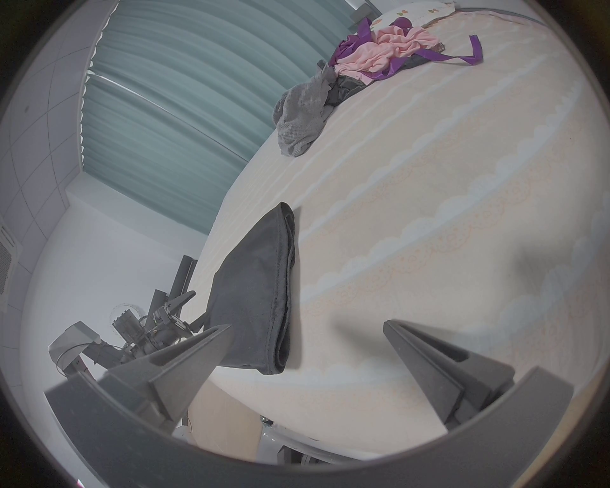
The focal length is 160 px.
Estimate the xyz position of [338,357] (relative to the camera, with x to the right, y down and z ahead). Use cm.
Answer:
(2.6, 8.5, 10.7)

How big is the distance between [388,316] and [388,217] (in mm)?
77

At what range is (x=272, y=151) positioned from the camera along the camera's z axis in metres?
0.634

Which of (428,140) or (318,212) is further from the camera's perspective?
(318,212)

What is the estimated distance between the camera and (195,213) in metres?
2.125

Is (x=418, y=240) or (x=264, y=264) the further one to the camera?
(x=264, y=264)

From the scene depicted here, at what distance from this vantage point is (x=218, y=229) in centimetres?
81.5

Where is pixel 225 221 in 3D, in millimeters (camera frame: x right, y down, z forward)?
(-385, -110, 753)

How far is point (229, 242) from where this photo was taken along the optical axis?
49.1 centimetres

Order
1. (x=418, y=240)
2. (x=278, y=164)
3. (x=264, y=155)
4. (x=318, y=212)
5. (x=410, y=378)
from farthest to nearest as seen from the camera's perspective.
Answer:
(x=264, y=155)
(x=278, y=164)
(x=318, y=212)
(x=418, y=240)
(x=410, y=378)

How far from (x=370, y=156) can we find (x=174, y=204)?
8.682ft

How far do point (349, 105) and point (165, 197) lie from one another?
2.563 meters

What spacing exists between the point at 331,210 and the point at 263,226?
0.107 meters

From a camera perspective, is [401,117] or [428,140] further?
[401,117]

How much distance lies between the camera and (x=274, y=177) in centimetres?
41.1

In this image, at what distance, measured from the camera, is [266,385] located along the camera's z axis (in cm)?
14.4

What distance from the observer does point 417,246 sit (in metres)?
0.098

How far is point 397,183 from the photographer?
0.129 metres

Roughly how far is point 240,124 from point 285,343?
1.748m

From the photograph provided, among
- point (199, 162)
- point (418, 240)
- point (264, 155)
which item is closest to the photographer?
point (418, 240)

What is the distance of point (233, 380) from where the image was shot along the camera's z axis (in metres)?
0.192

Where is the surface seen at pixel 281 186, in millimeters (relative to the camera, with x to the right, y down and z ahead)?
(-49, -125, 341)

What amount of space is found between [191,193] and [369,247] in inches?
93.82
